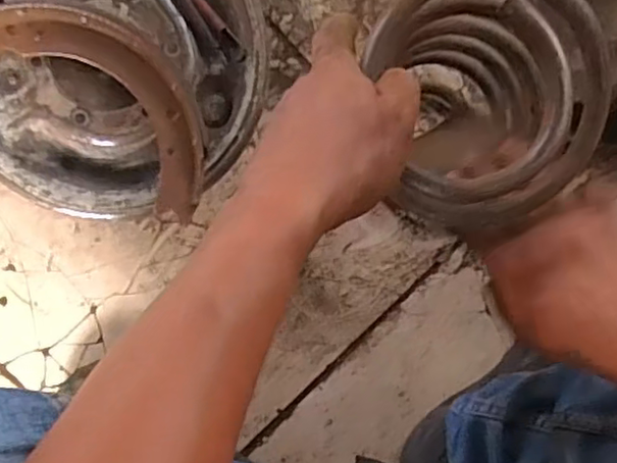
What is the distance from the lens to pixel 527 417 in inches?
19.96

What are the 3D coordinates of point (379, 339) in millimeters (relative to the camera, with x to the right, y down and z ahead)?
(69, 106, 634)

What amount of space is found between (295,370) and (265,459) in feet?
0.30

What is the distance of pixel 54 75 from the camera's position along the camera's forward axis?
1.964 ft

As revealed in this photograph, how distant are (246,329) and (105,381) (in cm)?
5.8

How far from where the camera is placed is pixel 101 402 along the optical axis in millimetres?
241

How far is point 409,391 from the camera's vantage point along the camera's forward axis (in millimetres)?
631

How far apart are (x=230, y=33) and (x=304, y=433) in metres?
0.37

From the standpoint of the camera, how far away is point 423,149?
0.50m

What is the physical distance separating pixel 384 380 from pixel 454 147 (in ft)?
0.83

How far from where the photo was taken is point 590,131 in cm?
37.8

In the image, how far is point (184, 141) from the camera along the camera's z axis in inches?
22.43

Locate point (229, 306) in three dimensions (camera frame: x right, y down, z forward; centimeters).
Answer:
(-3.1, 3.0, 25.8)

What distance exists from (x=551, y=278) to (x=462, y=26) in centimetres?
17.1

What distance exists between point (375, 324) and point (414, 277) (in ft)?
0.19

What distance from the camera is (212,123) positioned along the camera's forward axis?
0.61 meters

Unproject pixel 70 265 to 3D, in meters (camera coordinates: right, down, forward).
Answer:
(-0.224, 0.034, 0.621)

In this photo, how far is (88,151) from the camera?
1.959 ft
